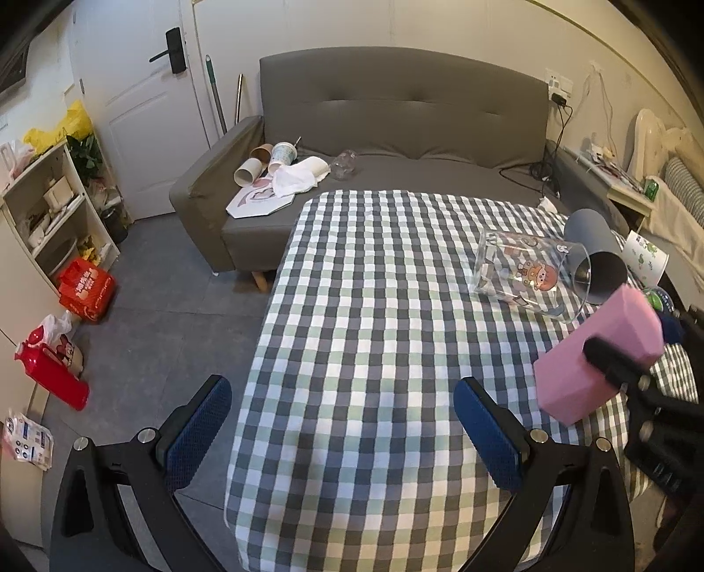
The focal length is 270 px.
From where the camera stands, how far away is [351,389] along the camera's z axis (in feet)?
0.563

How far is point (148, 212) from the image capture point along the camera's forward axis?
133.6cm

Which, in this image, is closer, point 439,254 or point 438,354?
point 438,354

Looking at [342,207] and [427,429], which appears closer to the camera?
[427,429]

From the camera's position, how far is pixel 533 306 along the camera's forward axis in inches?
7.13

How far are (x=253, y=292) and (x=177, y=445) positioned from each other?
0.894m

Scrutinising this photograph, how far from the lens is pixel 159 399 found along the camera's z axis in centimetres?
67.8

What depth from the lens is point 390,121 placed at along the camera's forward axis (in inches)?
32.39

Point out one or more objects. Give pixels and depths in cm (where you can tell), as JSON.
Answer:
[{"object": "table", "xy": [374, 286], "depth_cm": 22.7}, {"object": "grey cup", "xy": [595, 260]}, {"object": "pink cup", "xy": [576, 374]}, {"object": "grey sofa", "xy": [396, 115], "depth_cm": 80.4}]

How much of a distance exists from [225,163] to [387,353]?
2.636ft

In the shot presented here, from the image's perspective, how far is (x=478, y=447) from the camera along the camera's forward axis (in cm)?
8.0

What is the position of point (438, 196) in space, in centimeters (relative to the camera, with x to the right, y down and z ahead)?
(12.7, -14.0, 32.3)

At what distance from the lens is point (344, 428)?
0.155m

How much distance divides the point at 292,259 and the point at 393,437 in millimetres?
178

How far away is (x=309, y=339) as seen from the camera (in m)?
0.198

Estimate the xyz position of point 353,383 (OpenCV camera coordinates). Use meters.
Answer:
(0.007, 0.054, 0.175)

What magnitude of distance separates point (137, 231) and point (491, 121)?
1.972 metres

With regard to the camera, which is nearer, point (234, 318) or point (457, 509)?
point (457, 509)
